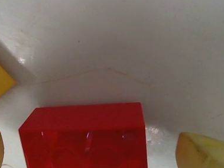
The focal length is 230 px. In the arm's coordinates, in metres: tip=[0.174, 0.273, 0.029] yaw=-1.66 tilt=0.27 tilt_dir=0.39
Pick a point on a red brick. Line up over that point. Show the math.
Red brick: pixel (86, 148)
Spot straight below the gripper: (90, 142)
Offset right in the picture ~ -0.001 m
Offset up in the picture ~ 0.001 m
Picture right, in the arm's axes = (cos(yaw), sin(yaw)) = (cos(-1.66), sin(-1.66)) = (-0.089, -0.996)
Picture up, in the arm's axes = (-sin(yaw), cos(yaw)) = (0.996, -0.089)
Move = offset right * picture right + offset up * picture up = -0.001 * (-0.089, -0.996) + 0.001 * (0.996, -0.089) = (0.001, 0.001) m
Target = tip + move = (0.174, 0.273) + (0.001, 0.001) = (0.175, 0.274) m
Distance to move = sqrt(0.001**2 + 0.001**2) = 0.001 m
Already lined up (within 0.02 m)? 0.001 < 0.02, so yes
